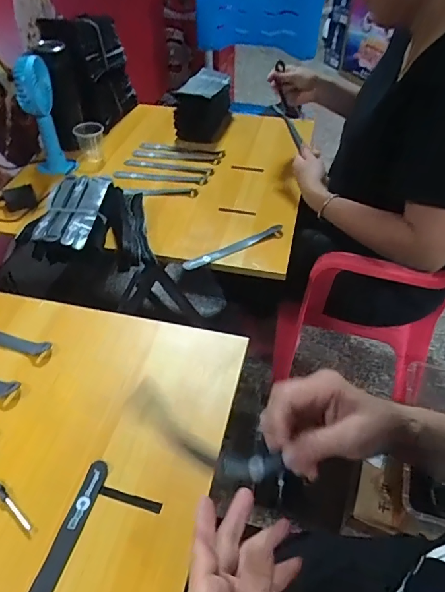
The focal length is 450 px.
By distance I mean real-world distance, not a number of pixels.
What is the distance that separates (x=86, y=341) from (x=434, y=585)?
1.462 ft

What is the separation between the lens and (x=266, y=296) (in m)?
0.996

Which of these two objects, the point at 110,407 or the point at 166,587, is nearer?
the point at 166,587

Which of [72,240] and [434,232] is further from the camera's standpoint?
[72,240]

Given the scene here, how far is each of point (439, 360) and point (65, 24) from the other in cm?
129.7

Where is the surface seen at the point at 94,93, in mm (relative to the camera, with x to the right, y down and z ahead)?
(-285, -452, 996)

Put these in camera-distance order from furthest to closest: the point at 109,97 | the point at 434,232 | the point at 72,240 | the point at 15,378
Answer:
the point at 109,97 > the point at 72,240 > the point at 434,232 > the point at 15,378

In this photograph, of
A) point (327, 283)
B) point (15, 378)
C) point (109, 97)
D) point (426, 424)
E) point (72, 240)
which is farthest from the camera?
point (109, 97)

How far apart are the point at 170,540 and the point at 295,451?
0.546 feet

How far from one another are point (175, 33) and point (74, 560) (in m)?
1.604

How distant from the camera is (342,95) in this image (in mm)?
955

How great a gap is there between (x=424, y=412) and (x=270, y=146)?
97.9 cm

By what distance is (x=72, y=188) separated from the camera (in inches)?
33.37

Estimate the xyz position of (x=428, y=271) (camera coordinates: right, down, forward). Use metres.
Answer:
(0.325, -0.038, 0.703)

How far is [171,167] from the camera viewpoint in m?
1.002

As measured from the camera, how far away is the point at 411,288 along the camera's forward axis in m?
0.794

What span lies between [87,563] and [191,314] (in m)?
0.807

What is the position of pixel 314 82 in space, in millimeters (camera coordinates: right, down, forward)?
(189, -439, 913)

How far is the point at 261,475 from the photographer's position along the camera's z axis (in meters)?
0.335

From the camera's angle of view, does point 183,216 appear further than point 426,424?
Yes

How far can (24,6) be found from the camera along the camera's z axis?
35.32 inches

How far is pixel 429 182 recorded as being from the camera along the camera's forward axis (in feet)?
3.703

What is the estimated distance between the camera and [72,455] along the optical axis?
18.86 inches
